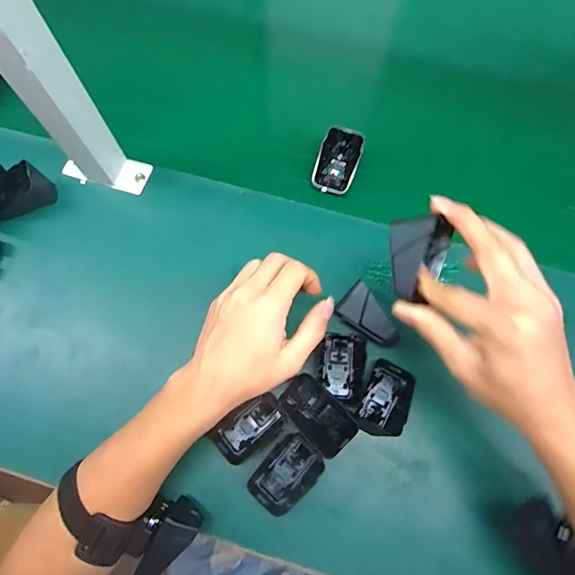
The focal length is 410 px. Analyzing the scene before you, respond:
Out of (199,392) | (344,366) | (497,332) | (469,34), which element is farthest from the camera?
(469,34)

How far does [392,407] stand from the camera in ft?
1.294

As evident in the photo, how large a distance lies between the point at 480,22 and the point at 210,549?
36.14 inches

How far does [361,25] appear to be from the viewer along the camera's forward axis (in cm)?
76.5

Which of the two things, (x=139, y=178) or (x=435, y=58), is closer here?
(x=139, y=178)

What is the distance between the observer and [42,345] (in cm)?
41.7

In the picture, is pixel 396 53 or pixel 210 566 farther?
pixel 396 53

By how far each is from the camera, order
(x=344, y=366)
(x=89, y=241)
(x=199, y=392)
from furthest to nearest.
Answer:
(x=89, y=241) > (x=344, y=366) > (x=199, y=392)

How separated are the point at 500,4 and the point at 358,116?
29.2 centimetres

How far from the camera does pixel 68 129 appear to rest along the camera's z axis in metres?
0.409

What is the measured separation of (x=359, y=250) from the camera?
44.2 cm

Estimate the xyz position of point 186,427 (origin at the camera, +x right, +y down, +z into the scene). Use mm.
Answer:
(-74, 103, 298)

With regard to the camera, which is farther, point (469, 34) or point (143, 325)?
point (469, 34)

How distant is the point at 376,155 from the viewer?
88.4 cm

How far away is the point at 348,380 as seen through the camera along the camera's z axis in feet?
1.330

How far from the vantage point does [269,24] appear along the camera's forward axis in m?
0.769

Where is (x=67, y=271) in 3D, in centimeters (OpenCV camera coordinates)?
(-24.5, -1.7, 45.2)

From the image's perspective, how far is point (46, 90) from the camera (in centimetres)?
35.6

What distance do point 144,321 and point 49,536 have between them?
20.0 cm

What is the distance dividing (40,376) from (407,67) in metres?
0.798

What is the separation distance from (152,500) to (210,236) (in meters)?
0.271

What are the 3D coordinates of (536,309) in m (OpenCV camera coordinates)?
(0.146, 0.013, 0.238)

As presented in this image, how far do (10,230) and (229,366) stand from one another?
341 mm
